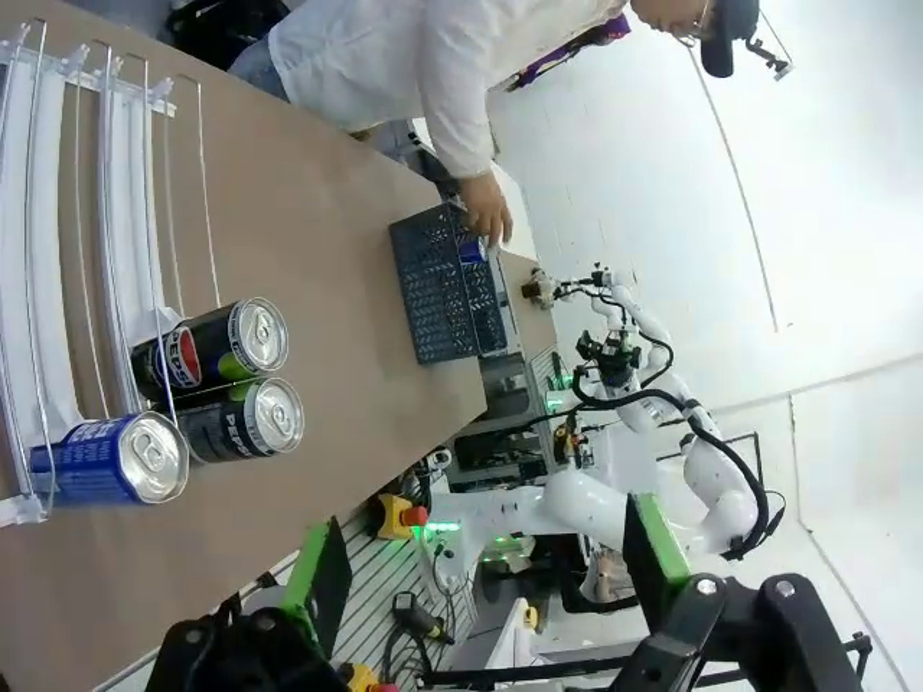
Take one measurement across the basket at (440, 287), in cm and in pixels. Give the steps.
Real size ≈ 28.4 cm
Edge pixels: (434, 207), (467, 356)
Apparent size = sqrt((467 - 434)^2 + (356 - 207)^2) = 153 px
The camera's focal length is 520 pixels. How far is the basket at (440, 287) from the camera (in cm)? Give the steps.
Depth = focal length * real size / apparent size = 520 * 28.4 / 153 = 96.5 cm
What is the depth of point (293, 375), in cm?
61.3
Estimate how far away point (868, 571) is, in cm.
289.6
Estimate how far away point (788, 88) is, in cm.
341.2
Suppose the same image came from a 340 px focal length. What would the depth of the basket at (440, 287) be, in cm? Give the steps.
Depth = focal length * real size / apparent size = 340 * 28.4 / 153 = 63.1 cm
